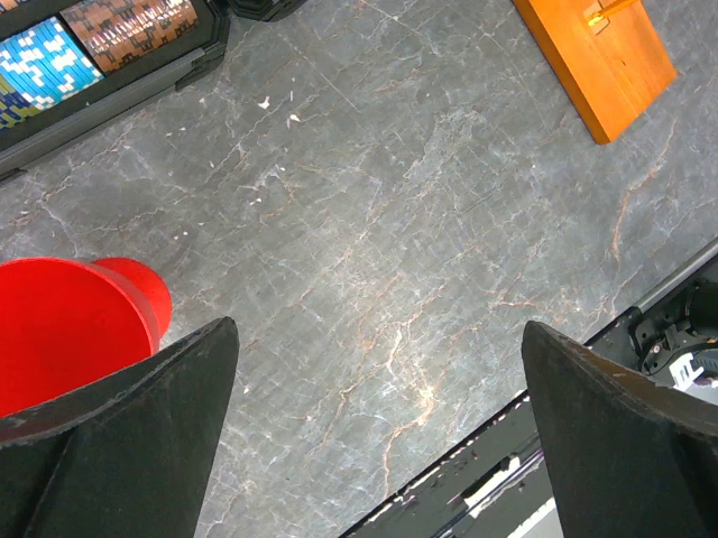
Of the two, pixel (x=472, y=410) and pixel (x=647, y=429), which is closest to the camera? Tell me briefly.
pixel (x=647, y=429)
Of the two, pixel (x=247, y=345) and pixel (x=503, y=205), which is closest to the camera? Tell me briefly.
pixel (x=247, y=345)
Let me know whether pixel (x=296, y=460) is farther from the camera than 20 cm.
Yes.
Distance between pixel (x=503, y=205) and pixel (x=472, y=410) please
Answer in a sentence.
My estimate is 20.0 cm.
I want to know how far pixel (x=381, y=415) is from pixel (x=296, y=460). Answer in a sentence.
It comes to 8.2 cm.
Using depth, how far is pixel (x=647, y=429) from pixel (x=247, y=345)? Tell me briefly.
Roughly 34.7 cm.
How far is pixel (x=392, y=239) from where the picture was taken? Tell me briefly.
42.5 cm, roughly.
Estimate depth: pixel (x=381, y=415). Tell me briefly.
Estimated at 43.2 cm.
